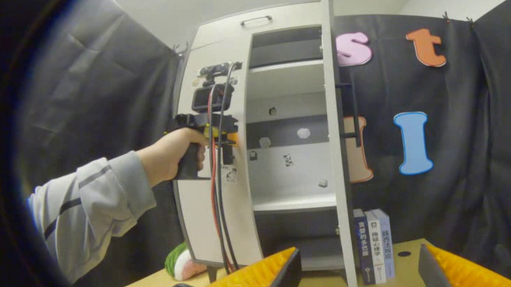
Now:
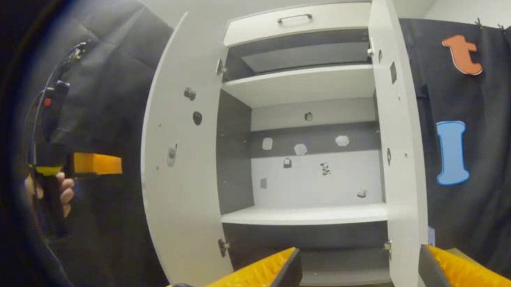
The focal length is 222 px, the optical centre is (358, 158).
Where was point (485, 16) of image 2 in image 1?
[455, 9]
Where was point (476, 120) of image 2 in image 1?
[440, 111]
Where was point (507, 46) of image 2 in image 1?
[474, 38]
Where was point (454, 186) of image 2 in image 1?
[417, 175]
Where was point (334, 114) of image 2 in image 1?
[297, 108]
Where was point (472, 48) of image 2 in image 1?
[436, 40]
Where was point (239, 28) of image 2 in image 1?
[206, 31]
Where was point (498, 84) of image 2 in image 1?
[462, 75]
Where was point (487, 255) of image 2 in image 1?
[457, 247]
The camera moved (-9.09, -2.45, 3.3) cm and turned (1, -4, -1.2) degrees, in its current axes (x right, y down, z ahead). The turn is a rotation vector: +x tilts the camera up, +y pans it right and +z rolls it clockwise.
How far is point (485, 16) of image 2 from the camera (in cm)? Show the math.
Match in image 1: (455, 9)
Lens distortion: too large to triangulate
Depth ~ 101.1 cm
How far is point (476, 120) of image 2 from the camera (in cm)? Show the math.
Match in image 1: (440, 111)
Lens distortion: too large to triangulate
Depth ~ 87.2 cm
